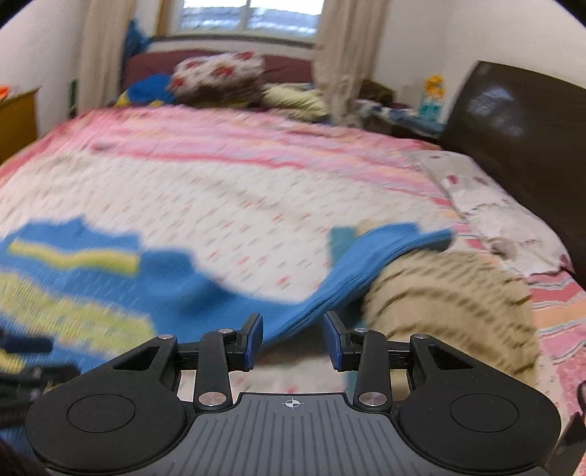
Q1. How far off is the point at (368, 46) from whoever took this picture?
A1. 1.687 m

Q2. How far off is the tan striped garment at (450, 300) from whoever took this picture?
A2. 0.166 m

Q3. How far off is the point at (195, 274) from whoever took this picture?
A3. 0.272 m

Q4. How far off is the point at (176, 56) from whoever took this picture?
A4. 1.614 m

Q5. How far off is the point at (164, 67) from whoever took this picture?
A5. 1.620 m

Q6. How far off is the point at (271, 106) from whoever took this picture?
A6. 1.530 m

